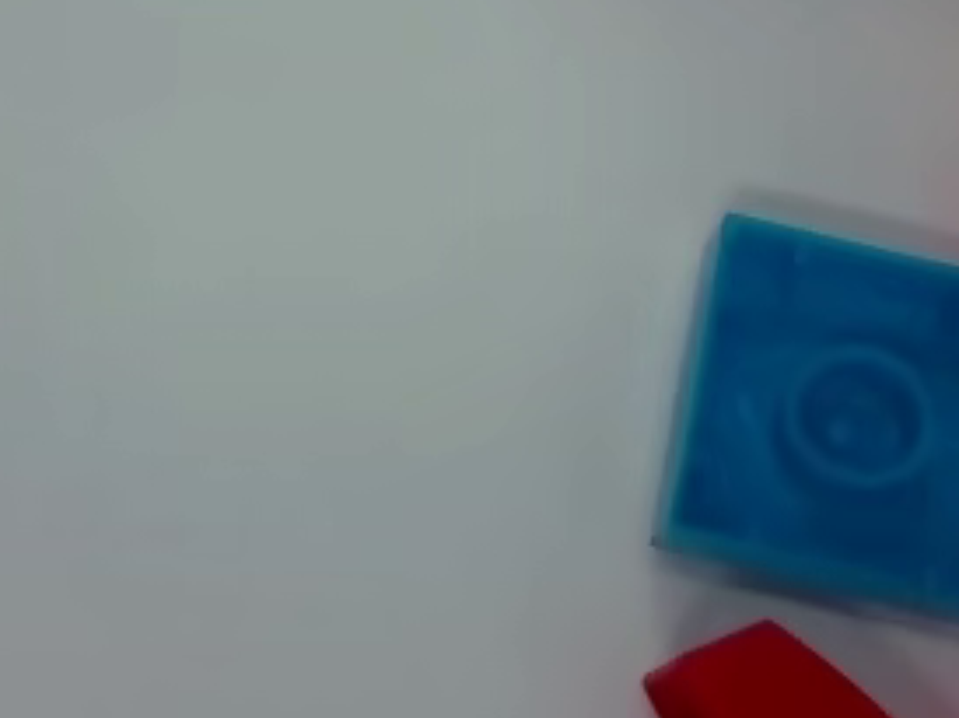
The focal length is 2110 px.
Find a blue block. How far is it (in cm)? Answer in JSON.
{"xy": [866, 397], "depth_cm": 19.9}
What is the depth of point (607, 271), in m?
0.215
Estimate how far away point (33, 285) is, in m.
0.215
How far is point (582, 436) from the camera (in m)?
0.210
